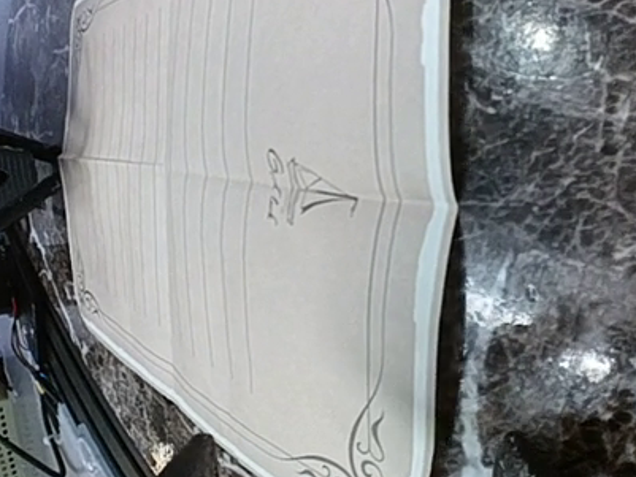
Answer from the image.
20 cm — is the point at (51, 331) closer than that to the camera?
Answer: nope
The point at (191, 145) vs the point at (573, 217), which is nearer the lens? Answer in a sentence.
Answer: Of the point at (191, 145) and the point at (573, 217), the lower depth value goes to the point at (573, 217).
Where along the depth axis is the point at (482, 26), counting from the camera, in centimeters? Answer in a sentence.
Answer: The distance between the lens and the point at (482, 26) is 9.1 cm.
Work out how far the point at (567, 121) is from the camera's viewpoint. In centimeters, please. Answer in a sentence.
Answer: As far as I can tell, the point at (567, 121) is 8.2 cm from the camera.
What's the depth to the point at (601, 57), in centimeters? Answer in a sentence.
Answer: From the viewpoint of this photo, the point at (601, 57) is 7.5 cm away.
